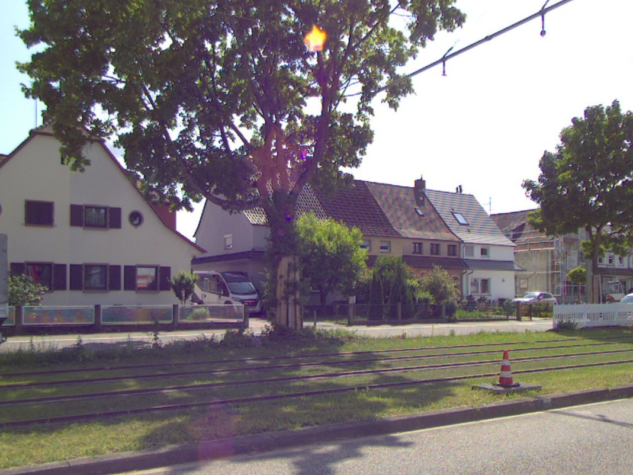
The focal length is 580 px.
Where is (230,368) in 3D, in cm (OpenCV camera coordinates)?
(-166, 241, 1095)

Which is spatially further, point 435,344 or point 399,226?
point 399,226

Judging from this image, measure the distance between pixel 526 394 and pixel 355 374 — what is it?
3.23 metres

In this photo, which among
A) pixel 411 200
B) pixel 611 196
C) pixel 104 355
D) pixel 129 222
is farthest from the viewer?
pixel 411 200

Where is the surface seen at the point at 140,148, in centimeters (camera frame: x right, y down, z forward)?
(-525, -254, 1722)

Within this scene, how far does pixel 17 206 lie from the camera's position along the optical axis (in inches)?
1014

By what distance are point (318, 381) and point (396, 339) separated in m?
8.02

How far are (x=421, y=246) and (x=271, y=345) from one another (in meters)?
32.7

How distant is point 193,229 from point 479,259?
23571 mm

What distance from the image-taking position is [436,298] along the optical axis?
32516mm

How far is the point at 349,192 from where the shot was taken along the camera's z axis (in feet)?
152

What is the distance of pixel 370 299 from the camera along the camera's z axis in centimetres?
3005

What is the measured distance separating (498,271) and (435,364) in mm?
41273

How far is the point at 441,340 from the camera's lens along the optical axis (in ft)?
57.3

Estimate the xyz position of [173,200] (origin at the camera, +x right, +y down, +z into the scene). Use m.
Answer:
(-5.61, -1.40, 22.62)

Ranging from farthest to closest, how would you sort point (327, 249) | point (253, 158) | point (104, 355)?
point (327, 249), point (253, 158), point (104, 355)

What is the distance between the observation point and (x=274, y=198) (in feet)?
59.6

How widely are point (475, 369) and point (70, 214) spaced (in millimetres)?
22033

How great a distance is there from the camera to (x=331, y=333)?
1762cm

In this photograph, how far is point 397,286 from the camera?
31183mm

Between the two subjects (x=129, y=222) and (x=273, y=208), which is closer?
(x=273, y=208)

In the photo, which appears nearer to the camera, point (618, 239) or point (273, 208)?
point (273, 208)

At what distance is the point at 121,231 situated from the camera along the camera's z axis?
2846cm
